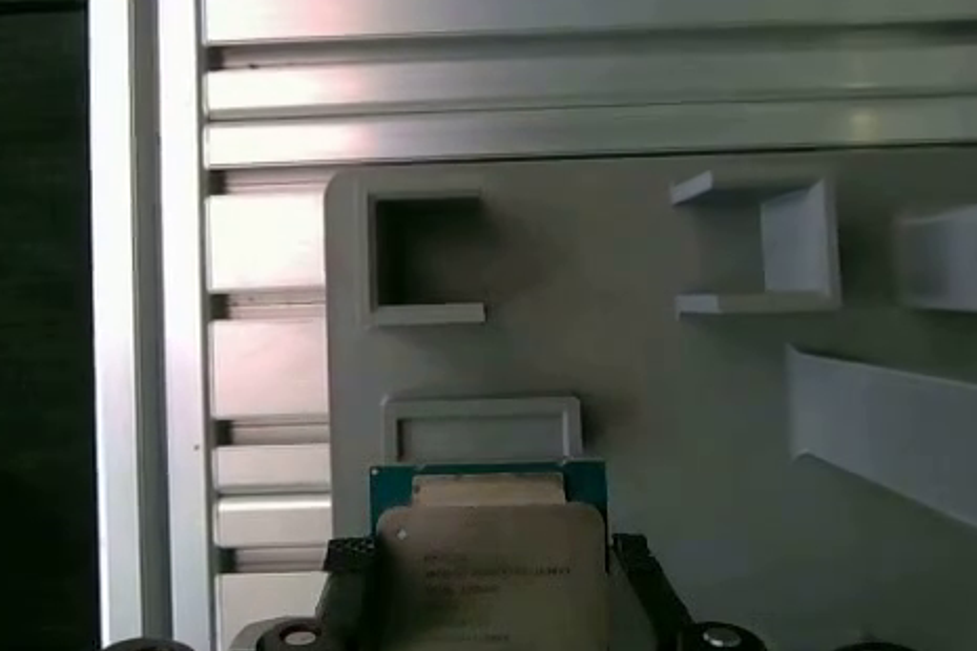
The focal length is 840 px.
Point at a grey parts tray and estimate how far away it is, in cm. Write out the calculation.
Location: (532, 280)
Edges: (680, 157), (692, 606)
Size in pixels = √((692 - 680)² + (606 - 157)²) = 449 px
Physical size ≈ 13.8 cm
Depth = focal length · physical size / size in pixels = 840 · 13.8 / 449 = 25.8 cm
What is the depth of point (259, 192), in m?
0.269
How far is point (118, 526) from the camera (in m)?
0.262
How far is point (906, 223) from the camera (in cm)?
25.4
